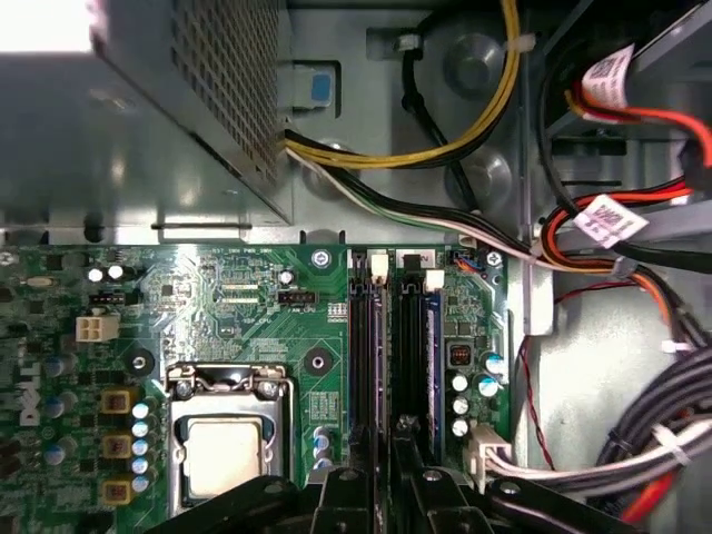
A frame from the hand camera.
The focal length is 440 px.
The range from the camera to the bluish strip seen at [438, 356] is 6.5 in.
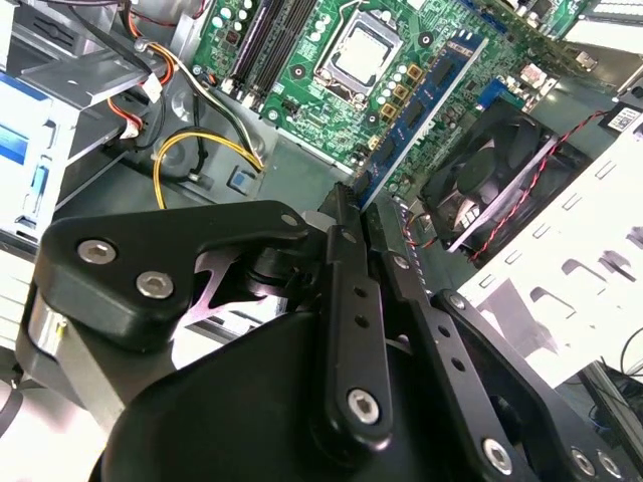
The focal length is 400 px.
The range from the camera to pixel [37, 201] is 9.3 in.
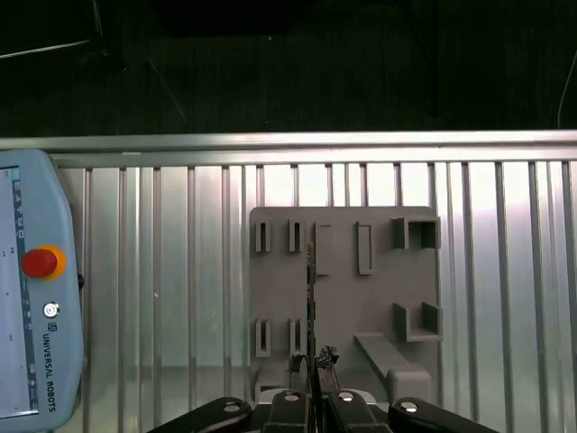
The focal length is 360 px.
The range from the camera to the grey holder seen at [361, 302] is 15.6 in.
